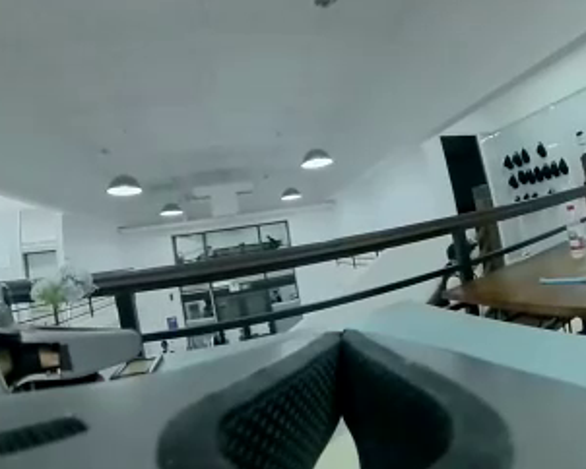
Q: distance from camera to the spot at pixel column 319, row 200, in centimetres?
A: 628.5 cm
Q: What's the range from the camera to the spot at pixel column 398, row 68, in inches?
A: 129.4 in
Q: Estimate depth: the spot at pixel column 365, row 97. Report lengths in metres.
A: 4.273 m
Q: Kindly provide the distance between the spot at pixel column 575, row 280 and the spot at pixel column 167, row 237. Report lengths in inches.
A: 277.7 in
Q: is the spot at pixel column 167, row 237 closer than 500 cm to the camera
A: no
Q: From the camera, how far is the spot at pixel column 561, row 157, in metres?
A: 2.838 m
